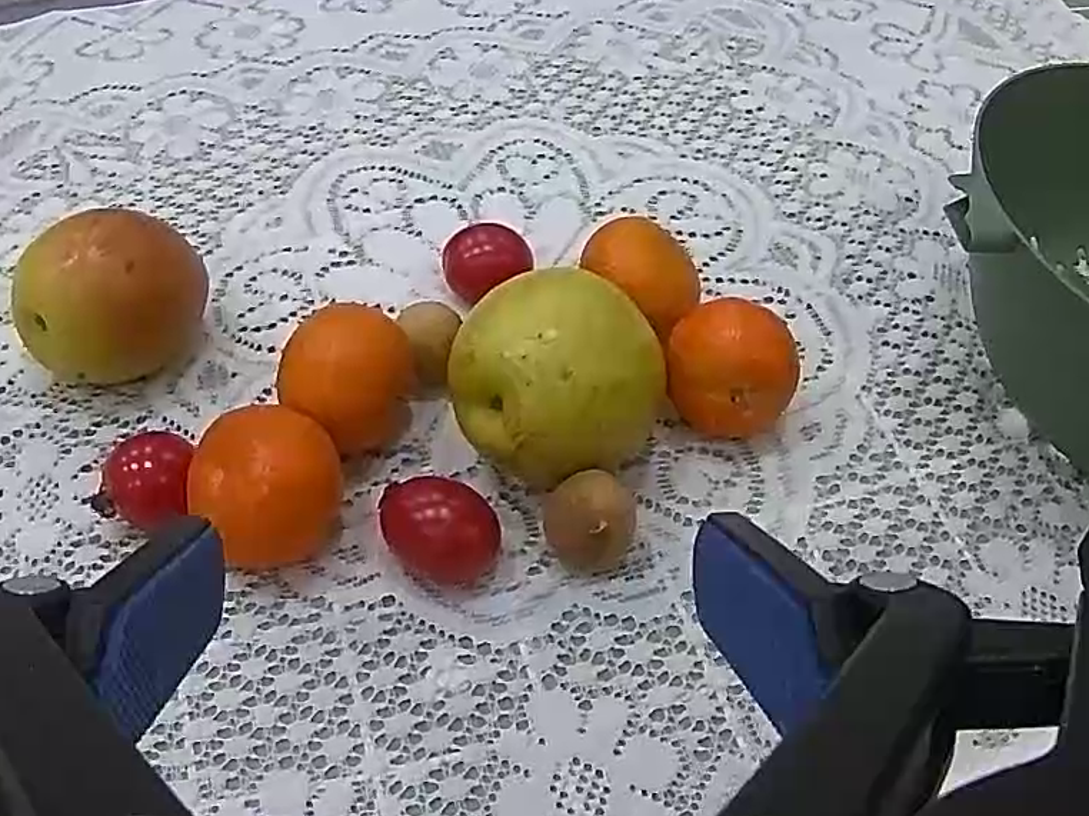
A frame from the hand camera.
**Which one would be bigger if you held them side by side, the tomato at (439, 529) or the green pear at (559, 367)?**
the green pear

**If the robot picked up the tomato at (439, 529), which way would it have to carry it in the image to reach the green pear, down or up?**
up

